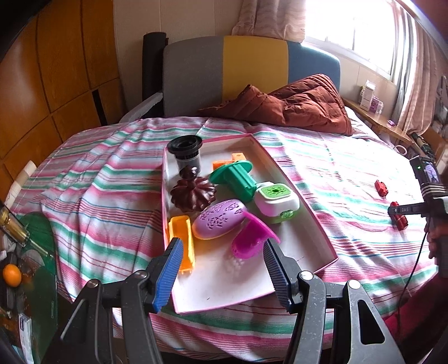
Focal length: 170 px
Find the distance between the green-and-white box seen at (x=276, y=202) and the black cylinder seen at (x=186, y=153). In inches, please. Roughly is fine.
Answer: 6in
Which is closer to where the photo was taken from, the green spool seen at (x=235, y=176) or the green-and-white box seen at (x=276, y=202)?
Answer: The green-and-white box
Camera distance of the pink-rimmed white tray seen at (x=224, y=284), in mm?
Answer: 175mm
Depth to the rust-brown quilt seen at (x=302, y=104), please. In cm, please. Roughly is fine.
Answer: 45cm
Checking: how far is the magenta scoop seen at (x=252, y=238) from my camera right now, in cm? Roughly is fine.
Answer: 18cm
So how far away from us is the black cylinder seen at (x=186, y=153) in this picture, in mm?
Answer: 250mm
